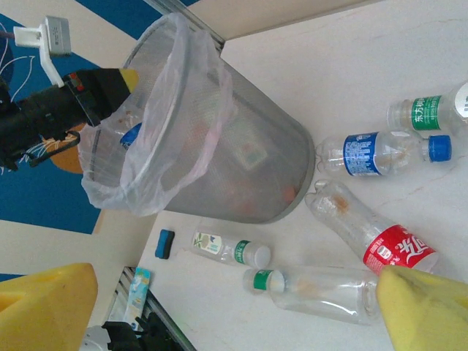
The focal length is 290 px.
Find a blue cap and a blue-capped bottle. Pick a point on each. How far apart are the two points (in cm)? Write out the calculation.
Blue cap: pixel (439, 142), depth ≈ 31.9 cm
Blue-capped bottle: pixel (390, 153), depth ≈ 34.6 cm
Gap in the image plane ≈ 4.2 cm
Depth gap = 34.6 - 31.9 = 2.7 cm
Distance = sqrt(gap in the image plane^2 + depth gap^2) = sqrt(4.2^2 + 2.7^2) = 5.0 cm
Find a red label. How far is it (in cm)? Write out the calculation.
Pixel: (397, 248)
Opposite edges: (376, 273), (414, 235)
Apparent span = sqrt((414 - 376)^2 + (273 - 235)^2) = 54 px
Physical span ≈ 5.9 cm
Distance from the camera = focal length * physical span / apparent span = 290 * 5.9 / 54 = 31.7 cm
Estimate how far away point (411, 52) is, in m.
0.420
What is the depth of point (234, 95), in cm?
34.5
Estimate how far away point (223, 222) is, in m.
0.597
